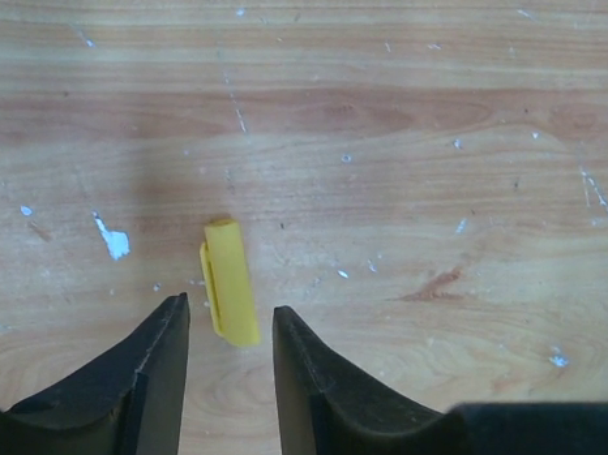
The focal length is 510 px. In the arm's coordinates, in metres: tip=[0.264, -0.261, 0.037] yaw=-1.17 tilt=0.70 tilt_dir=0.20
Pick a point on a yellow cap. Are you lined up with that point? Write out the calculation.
Yellow cap: pixel (227, 284)
Where the gripper would land if lowered vertically: (220, 295)
Gap right in the image ≈ 0.002 m
Gap up in the image ≈ 0.003 m
Image right, in the arm's axes = (cos(yaw), sin(yaw)) = (cos(-1.17), sin(-1.17)) = (0.390, -0.921)
Image up, in the arm's axes = (-sin(yaw), cos(yaw)) = (0.921, 0.390)
Move = gap right · image right + gap up · image up = 0.002 · (0.390, -0.921) + 0.003 · (0.921, 0.390) = (0.004, -0.001) m
Target = tip + move = (0.264, -0.261) + (0.004, -0.001) = (0.268, -0.262) m
Distance to move = √(0.004² + (-0.001)²) = 0.004 m
Lined up (within 0.02 m)? 0.004 < 0.02, so yes
